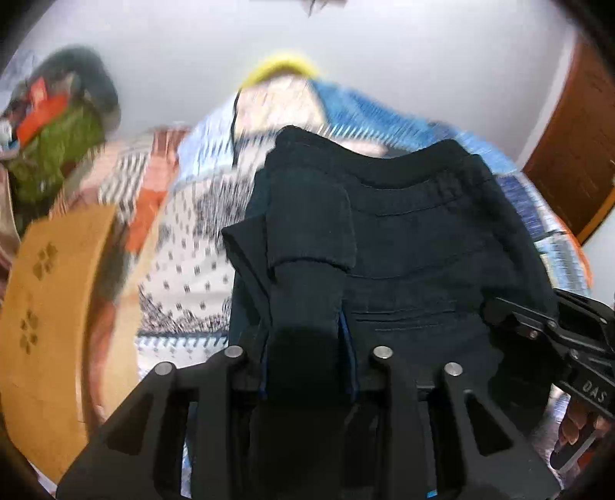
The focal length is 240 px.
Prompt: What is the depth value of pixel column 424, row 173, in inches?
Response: 6.5

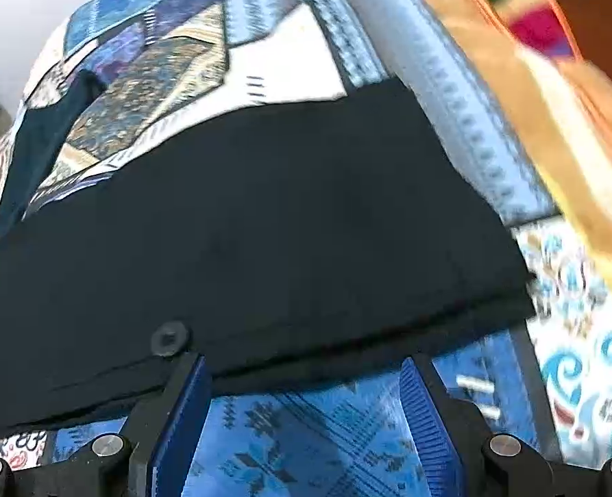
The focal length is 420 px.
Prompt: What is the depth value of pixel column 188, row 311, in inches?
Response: 7.0

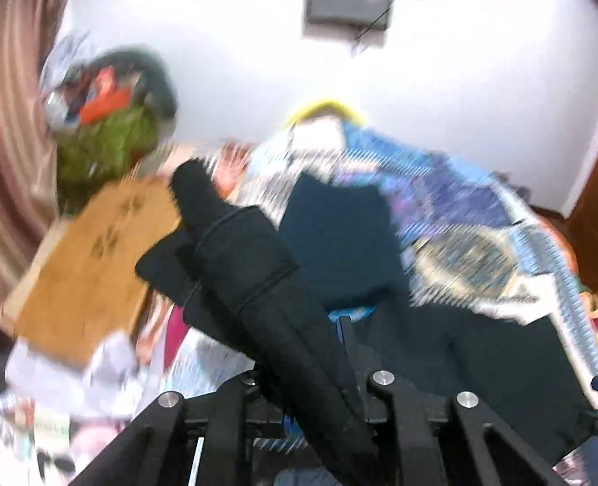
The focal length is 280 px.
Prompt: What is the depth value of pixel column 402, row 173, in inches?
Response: 24.7

